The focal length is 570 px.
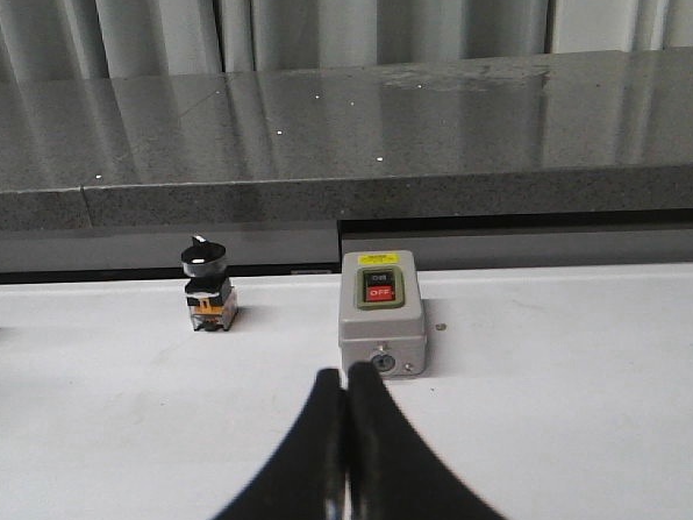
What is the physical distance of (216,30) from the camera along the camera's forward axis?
40.59 inches

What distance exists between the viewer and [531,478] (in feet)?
0.979

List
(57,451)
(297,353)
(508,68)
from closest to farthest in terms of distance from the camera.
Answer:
1. (57,451)
2. (297,353)
3. (508,68)

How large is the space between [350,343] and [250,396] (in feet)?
0.248

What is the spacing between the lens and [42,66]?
1.076m

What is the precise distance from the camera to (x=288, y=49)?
1.051 meters

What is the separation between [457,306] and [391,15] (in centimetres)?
76.0

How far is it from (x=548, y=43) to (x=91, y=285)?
2.867ft

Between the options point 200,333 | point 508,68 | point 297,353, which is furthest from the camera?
point 508,68

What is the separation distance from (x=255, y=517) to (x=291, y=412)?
304 mm

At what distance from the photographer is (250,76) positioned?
3.308ft

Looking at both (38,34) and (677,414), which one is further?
(38,34)

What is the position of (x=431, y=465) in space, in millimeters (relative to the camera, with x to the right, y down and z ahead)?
(12, 28, 78)

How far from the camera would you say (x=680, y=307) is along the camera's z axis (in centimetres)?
42.9

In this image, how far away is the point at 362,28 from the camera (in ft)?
3.394

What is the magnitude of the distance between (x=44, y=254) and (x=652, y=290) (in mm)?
544

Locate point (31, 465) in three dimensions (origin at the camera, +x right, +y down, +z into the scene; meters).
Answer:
(-0.184, 0.121, 0.339)

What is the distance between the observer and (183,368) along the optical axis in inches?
16.26

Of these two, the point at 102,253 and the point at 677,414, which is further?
the point at 102,253

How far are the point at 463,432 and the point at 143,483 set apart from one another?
0.182 m

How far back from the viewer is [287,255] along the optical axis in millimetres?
519

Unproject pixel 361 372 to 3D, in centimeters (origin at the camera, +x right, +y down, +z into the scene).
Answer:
(0.3, 2.2, 10.9)

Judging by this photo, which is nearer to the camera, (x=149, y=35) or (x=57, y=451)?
(x=57, y=451)
